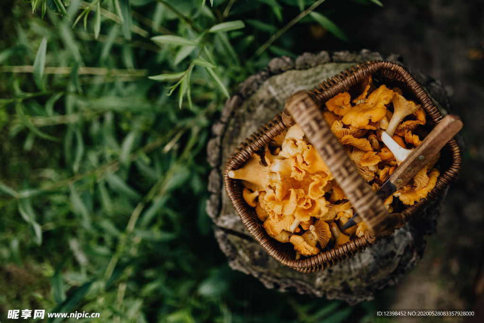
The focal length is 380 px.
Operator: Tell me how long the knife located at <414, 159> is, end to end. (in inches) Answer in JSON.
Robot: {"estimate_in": 7.3}
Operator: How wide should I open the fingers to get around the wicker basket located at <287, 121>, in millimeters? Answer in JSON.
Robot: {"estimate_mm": 279}
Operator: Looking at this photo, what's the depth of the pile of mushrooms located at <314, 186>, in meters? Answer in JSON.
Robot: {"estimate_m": 0.437}
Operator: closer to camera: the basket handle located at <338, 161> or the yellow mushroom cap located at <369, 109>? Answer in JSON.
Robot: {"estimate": "basket handle"}
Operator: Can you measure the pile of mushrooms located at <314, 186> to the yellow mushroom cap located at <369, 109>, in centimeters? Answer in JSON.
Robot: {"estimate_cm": 11.7}
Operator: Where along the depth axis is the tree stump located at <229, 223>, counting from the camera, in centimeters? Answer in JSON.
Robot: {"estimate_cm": 58.9}
